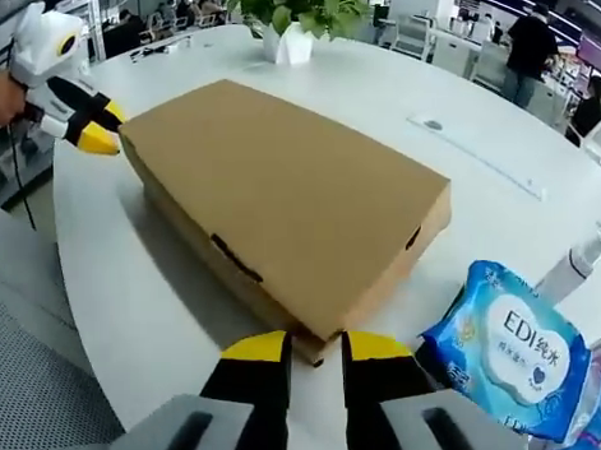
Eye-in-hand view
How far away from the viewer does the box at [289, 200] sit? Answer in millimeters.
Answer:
About 156 mm
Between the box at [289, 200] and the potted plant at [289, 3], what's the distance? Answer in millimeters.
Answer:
About 616 mm
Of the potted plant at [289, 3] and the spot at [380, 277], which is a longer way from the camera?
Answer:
The potted plant at [289, 3]
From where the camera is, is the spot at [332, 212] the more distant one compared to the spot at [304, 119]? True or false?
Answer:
False
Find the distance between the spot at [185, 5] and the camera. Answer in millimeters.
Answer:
About 4131 mm
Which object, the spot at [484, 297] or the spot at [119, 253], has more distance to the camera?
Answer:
The spot at [119, 253]
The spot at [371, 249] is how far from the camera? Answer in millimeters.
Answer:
About 134 mm
